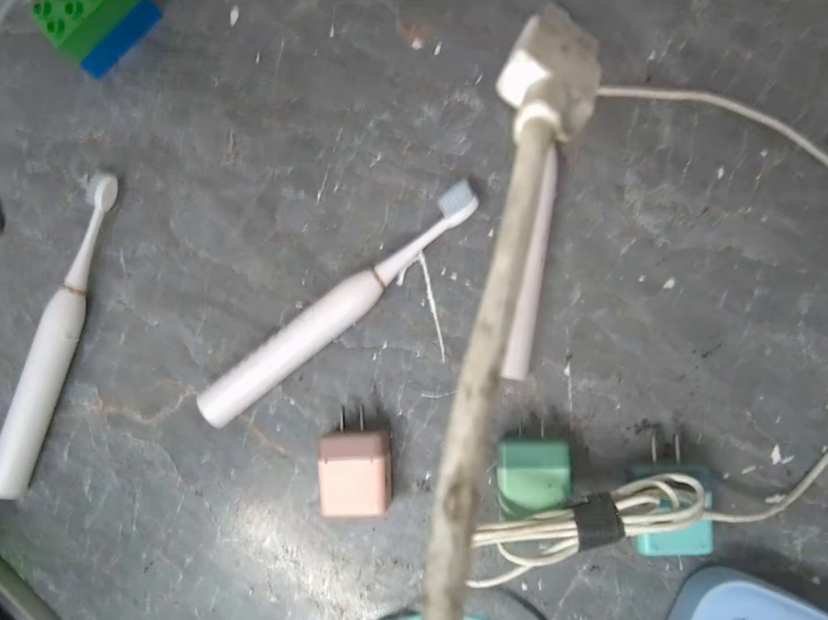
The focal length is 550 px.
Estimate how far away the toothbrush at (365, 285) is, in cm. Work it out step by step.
True size ≈ 20.8 cm
Edge pixels: (205, 418), (475, 195)
Size in pixels = sqrt((475 - 205)^2 + (418 - 195)^2) = 350 px
Depth = focal length * true size / size in pixels = 550 * 20.8 / 350 = 32.7 cm
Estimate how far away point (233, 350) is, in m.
0.365
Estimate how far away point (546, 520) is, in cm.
31.2
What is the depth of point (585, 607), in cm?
33.4
